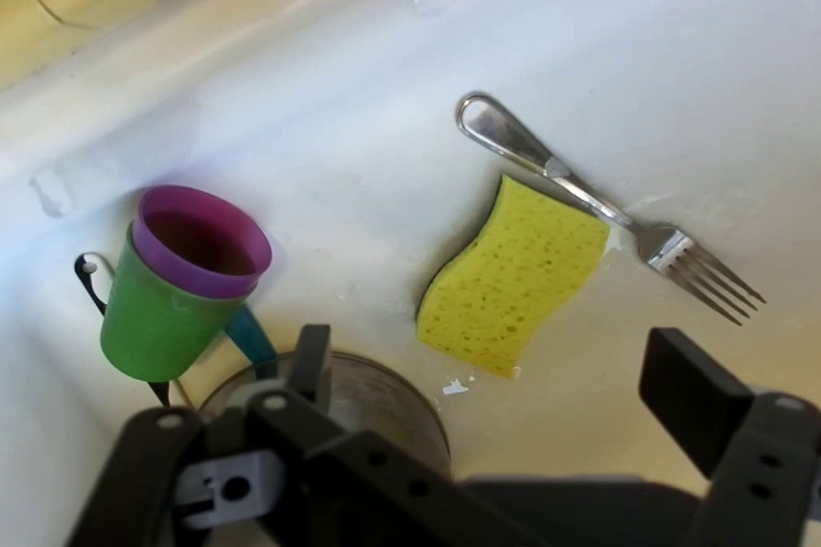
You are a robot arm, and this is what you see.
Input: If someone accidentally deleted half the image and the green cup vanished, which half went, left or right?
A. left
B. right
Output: A
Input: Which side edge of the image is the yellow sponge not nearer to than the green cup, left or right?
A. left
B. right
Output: A
